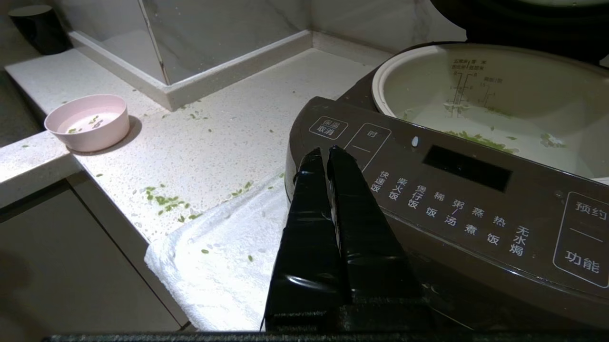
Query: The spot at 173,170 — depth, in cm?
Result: It's 46.1 cm away.
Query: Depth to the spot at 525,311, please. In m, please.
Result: It's 0.125 m away.
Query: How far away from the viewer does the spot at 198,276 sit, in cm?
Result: Depth: 32.8 cm.
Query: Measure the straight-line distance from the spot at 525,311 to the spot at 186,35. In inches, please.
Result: Just about 24.0 in.
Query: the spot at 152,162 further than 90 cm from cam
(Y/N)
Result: N.
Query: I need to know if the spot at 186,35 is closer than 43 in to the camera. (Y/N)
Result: Y.
